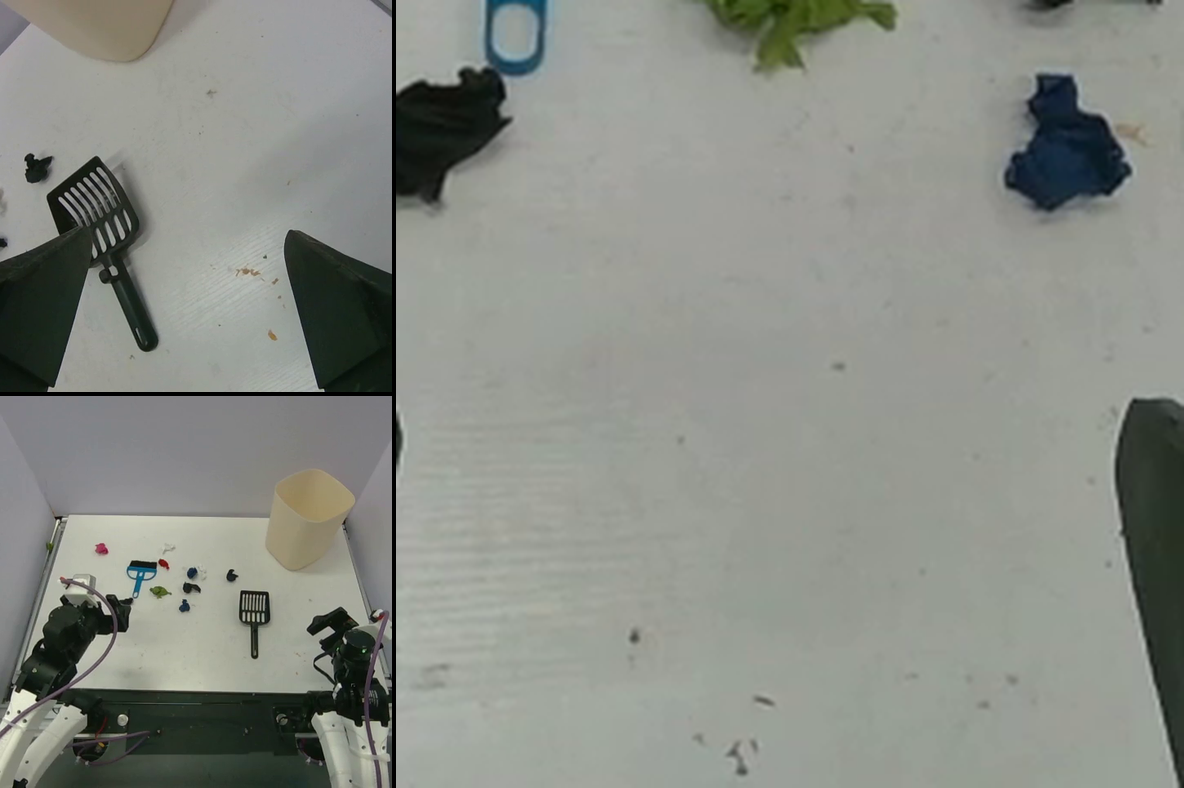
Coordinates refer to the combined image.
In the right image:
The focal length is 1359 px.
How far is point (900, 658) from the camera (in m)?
0.378
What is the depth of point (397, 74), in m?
0.401
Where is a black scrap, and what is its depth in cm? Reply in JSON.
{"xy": [408, 139], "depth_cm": 37.8}
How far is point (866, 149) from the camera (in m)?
0.429
